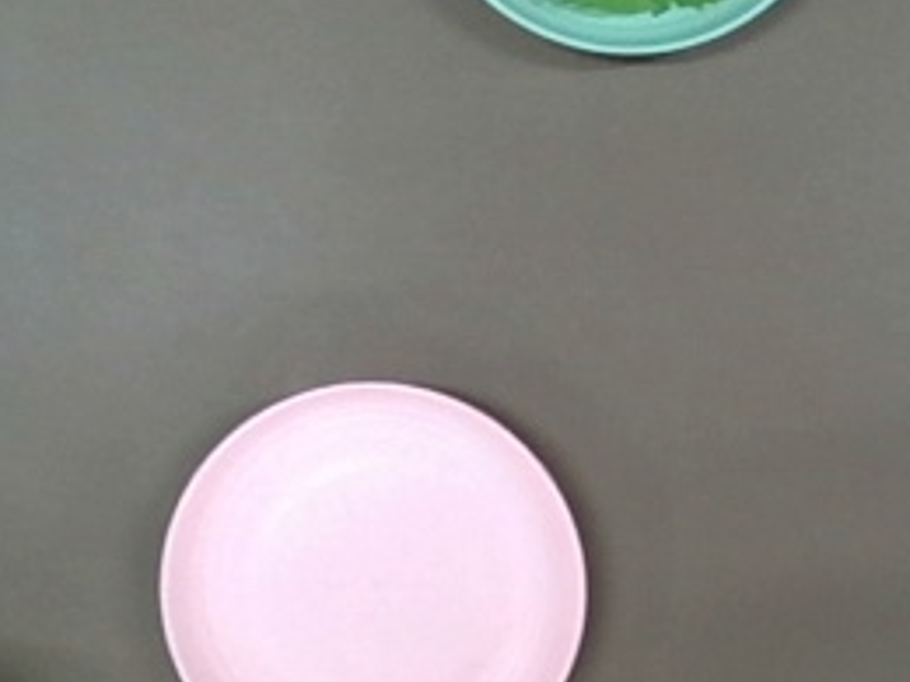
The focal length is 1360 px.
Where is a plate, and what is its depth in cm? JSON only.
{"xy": [376, 592], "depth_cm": 65.6}
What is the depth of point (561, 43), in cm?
61.1
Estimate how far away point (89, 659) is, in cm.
66.5
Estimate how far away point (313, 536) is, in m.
0.652
